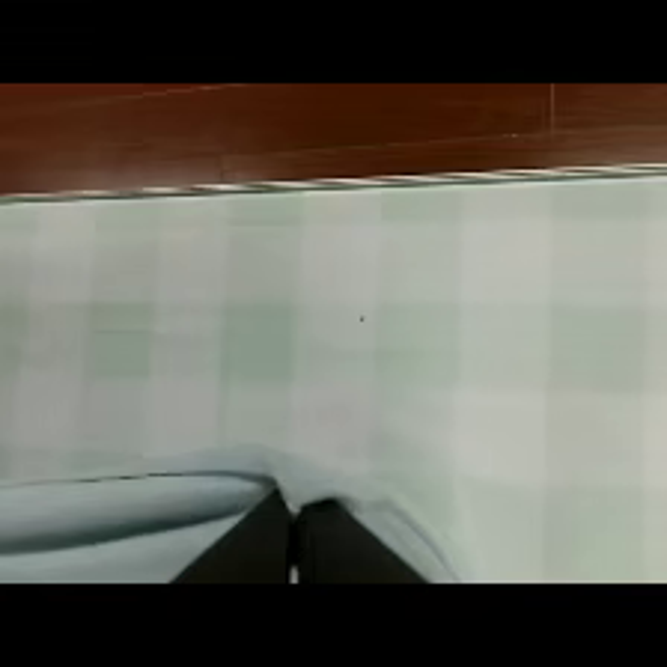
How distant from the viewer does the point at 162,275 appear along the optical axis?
0.366m

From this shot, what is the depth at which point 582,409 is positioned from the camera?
0.305 m

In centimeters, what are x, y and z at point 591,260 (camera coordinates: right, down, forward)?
(13.7, -5.0, 31.2)

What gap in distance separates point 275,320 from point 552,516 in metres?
0.159

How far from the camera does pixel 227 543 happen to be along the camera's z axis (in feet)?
0.491

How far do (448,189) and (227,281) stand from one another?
12.0 centimetres

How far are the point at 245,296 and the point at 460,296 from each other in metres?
0.107

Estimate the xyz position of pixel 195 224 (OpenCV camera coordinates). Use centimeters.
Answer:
(-5.1, -7.8, 36.6)

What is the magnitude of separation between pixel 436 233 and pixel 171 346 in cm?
14.6

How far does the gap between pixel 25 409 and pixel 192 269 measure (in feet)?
0.389

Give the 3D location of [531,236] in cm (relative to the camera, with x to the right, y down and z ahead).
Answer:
(11.3, -6.3, 32.0)

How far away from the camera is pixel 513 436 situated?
1.002 feet

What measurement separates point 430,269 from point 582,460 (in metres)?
0.111

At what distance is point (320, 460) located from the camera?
0.332m

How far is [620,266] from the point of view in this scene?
0.308 metres

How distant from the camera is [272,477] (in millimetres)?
336

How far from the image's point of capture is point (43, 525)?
0.362m

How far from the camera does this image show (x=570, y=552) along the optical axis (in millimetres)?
295
